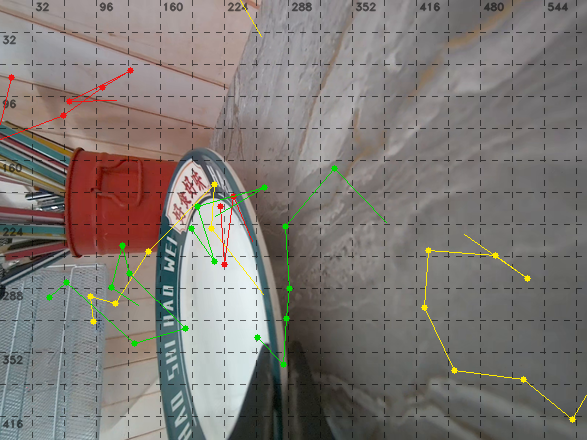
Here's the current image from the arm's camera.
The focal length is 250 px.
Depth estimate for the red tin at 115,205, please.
approx. 0.193 m
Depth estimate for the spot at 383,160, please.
approx. 0.073 m
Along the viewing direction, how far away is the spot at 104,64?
approx. 0.203 m
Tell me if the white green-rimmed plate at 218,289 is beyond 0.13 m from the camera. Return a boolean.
true
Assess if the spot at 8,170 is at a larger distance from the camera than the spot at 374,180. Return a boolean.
true
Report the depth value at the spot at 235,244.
approx. 0.137 m
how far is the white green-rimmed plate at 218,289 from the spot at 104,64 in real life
approx. 0.209 m
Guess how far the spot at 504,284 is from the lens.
approx. 0.050 m
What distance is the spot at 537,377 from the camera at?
approx. 0.046 m
